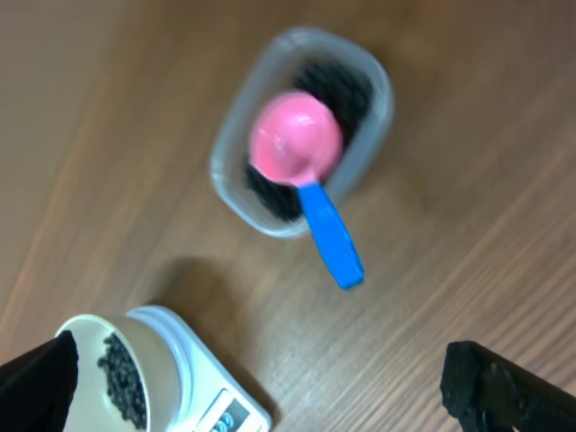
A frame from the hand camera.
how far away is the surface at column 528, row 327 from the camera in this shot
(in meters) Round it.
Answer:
about 0.30 meters
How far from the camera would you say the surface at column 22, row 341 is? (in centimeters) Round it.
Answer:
about 62 centimeters
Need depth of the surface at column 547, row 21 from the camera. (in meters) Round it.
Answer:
about 0.30 meters
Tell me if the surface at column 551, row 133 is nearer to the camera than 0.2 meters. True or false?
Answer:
false
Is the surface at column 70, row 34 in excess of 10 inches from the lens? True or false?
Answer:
true
